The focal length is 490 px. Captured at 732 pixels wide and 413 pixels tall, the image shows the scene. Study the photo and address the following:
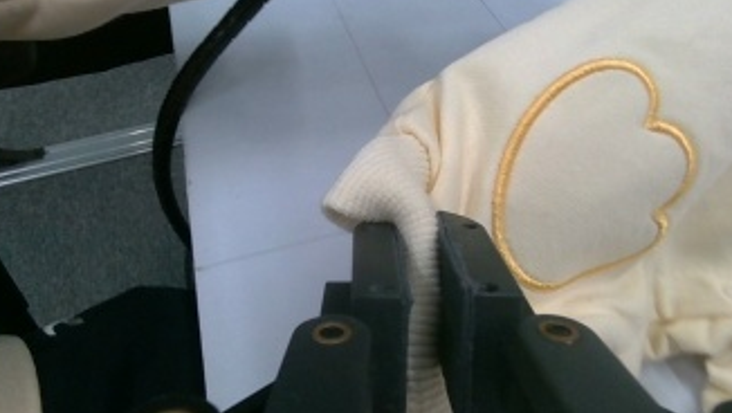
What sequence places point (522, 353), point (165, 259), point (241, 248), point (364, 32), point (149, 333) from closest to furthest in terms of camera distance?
point (522, 353), point (241, 248), point (149, 333), point (364, 32), point (165, 259)

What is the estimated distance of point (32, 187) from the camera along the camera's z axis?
3.543 feet

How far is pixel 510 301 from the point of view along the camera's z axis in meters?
0.077

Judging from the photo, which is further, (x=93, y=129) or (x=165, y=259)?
(x=93, y=129)

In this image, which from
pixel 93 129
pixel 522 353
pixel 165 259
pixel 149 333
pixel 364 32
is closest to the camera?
pixel 522 353

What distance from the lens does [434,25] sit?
30.9 centimetres

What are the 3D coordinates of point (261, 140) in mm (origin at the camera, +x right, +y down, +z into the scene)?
(-54, -34, 254)

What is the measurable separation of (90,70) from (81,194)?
0.269 m

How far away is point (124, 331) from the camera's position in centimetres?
27.8

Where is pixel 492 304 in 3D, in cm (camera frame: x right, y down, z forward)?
(2.0, 1.6, 7.7)

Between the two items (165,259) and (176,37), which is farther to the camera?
(165,259)

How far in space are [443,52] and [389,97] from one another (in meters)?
0.050

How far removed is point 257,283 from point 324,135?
8.9cm

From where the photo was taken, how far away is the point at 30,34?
0.240 meters

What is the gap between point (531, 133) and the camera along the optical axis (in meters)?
0.155

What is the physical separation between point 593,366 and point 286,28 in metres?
0.294

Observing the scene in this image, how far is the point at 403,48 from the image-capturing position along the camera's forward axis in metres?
0.297

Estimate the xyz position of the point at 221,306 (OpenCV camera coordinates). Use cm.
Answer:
(-5.9, 4.1, 19.8)

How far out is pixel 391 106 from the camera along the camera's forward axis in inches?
10.47

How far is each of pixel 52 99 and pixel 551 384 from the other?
1.471 m

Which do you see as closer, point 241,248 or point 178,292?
point 241,248

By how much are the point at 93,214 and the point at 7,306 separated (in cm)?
75.6

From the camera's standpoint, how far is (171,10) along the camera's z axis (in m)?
0.324
